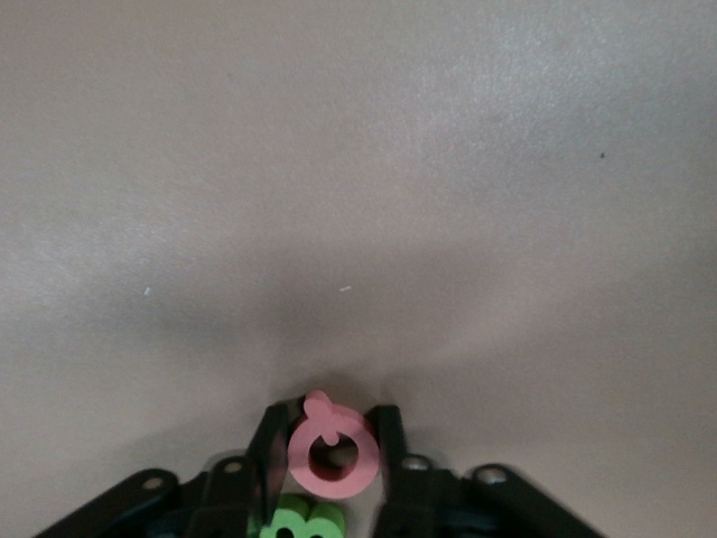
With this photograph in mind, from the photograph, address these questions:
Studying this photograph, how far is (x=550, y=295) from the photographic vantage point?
14.6 cm

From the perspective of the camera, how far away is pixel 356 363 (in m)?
0.15

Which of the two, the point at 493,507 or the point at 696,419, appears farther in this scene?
the point at 696,419

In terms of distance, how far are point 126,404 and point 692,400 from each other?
203 mm

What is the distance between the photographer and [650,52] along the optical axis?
0.13 metres

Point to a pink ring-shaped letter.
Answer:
[333,454]

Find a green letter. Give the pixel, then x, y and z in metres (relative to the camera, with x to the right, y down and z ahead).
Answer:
(297, 521), at (-0.023, 0.091, 0.156)

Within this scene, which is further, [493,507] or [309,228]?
[309,228]

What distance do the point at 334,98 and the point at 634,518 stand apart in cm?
18.3

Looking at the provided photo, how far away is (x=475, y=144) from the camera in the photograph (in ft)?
0.46

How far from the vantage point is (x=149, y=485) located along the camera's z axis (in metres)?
0.11

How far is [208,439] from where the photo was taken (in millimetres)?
160

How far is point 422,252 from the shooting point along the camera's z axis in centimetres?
14.6

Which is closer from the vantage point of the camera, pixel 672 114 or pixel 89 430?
pixel 672 114

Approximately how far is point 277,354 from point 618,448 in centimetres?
12.6

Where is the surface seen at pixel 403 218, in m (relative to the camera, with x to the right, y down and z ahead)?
(0.014, -0.018, 0.145)

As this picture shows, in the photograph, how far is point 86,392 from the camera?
160mm

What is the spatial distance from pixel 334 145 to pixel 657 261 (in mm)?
114

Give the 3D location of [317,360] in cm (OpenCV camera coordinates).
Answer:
(-1.5, 3.2, 15.4)
